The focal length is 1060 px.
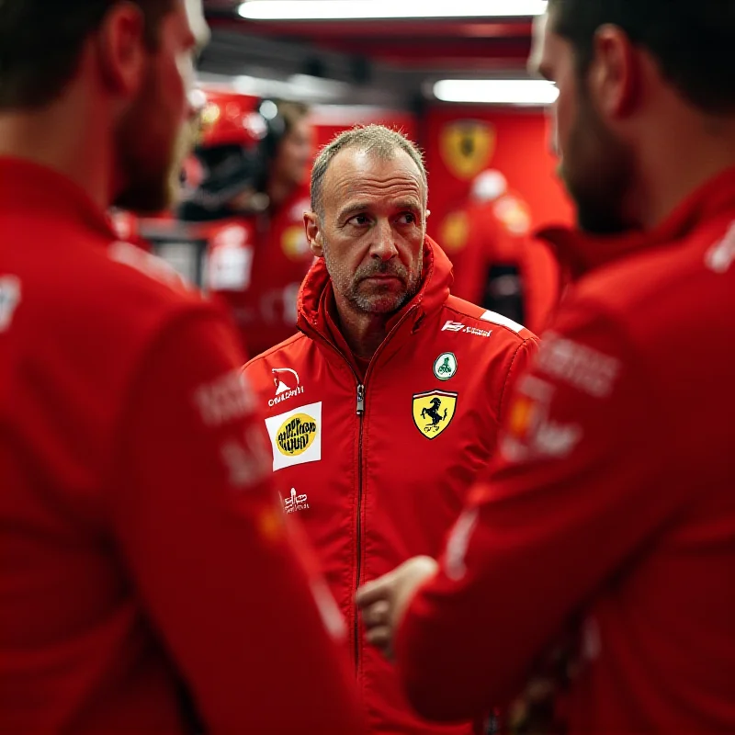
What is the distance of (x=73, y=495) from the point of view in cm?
108

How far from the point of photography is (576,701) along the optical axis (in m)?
1.26

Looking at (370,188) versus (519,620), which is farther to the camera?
(370,188)

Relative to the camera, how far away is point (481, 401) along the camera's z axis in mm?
2287

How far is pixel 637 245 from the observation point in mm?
1276

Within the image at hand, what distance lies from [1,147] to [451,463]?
1.26 meters

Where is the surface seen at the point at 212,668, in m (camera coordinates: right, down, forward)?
(-0.17, 0.32, 1.13)

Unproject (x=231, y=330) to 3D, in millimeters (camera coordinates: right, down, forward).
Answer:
(-159, -44, 1244)

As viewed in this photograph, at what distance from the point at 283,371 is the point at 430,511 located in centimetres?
51

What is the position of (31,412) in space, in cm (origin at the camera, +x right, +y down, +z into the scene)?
(-34, 5, 109)

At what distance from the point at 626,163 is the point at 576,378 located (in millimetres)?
294

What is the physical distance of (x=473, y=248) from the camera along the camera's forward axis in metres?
8.91

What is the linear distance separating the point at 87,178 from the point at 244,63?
21.8 feet

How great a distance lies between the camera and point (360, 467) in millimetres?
2256

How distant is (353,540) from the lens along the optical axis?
2207mm

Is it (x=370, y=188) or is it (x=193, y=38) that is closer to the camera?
(x=193, y=38)

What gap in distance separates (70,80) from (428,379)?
127 cm

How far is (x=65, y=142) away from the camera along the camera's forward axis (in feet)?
4.00

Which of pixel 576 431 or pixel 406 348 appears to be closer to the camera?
pixel 576 431

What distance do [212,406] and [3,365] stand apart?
220 mm

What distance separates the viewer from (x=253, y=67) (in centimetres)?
766

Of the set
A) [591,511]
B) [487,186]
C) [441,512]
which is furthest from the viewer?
[487,186]

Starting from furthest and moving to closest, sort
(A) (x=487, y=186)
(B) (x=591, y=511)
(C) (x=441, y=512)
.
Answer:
1. (A) (x=487, y=186)
2. (C) (x=441, y=512)
3. (B) (x=591, y=511)
